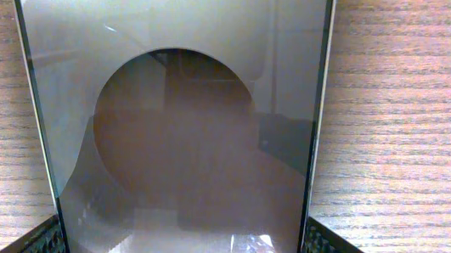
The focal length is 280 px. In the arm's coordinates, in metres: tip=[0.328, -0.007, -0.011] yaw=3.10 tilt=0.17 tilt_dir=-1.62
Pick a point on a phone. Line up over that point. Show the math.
Phone: pixel (176, 65)
Going straight down, the gripper lands at: (185, 231)
Offset right in the image: about -0.003 m
Offset up in the image: about 0.056 m
Image right, in the arm's axes = (cos(yaw), sin(yaw)) = (cos(3.10), sin(3.10)) = (-0.999, 0.042)
Image up, in the arm's axes = (-sin(yaw), cos(yaw)) = (-0.042, -0.999)
Move = offset right * image right + offset up * image up = -0.003 * (-0.999, 0.042) + 0.056 * (-0.042, -0.999) = (0.001, -0.056) m
Goal = tip + move = (0.328, -0.007) + (0.001, -0.056) = (0.329, -0.063) m
Length of the move = sqrt(0.001^2 + (-0.056)^2) = 0.056 m
Lined up before the move (within 0.02 m)? 0.056 >= 0.02, so no
